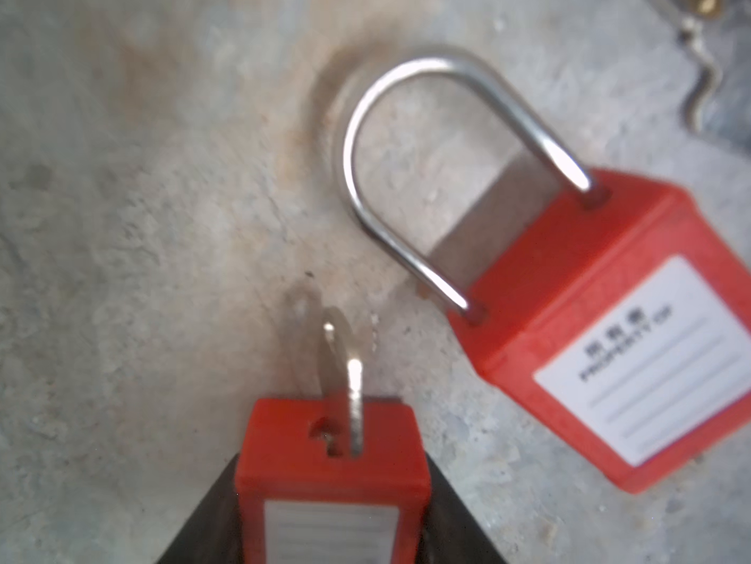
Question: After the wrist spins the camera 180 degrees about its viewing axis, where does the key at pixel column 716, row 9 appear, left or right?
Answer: left

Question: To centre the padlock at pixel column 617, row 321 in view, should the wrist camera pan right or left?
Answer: right

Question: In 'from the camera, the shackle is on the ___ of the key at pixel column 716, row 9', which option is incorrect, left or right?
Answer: right

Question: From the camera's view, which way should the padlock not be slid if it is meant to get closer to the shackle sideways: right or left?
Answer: right

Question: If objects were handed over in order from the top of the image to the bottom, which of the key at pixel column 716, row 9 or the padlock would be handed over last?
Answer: the padlock

